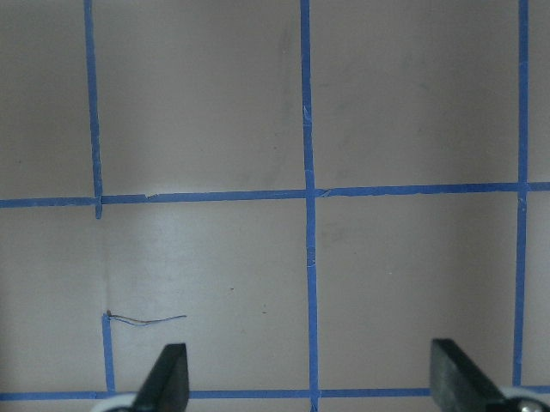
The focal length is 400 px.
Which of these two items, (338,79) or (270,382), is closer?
(338,79)

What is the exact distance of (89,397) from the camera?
487mm

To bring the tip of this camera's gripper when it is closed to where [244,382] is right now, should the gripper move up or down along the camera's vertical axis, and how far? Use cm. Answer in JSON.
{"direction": "down", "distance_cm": 15.4}

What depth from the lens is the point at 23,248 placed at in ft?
1.553

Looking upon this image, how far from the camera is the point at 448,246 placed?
456 mm

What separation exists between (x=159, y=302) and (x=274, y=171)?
207 millimetres

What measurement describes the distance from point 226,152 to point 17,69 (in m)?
0.258

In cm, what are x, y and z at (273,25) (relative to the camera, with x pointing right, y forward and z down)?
(-0.3, 44.1, -20.0)

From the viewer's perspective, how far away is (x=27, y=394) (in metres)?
0.489

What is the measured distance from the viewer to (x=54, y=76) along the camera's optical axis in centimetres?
45.4

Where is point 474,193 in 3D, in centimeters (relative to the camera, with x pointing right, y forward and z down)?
(22.3, 45.0, -1.4)

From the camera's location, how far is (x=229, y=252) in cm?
46.6

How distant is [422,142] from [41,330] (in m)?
0.500

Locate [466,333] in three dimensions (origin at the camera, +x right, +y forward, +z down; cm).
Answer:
(22.0, 46.4, 14.9)

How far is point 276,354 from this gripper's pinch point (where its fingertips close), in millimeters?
337

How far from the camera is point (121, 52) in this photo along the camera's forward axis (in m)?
0.449

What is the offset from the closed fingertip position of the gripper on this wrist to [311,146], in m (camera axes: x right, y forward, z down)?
(0.027, 0.291, -0.125)

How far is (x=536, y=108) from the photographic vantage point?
17.29 inches

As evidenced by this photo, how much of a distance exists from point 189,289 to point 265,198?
0.141 meters

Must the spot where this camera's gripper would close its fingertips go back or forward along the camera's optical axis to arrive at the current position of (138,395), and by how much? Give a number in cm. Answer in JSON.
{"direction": "back", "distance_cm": 4.7}

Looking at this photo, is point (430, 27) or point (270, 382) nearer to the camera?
point (430, 27)

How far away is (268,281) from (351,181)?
0.491 ft

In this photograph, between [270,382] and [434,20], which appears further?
[270,382]

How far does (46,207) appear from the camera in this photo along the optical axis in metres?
0.468

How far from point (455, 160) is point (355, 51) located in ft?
0.540
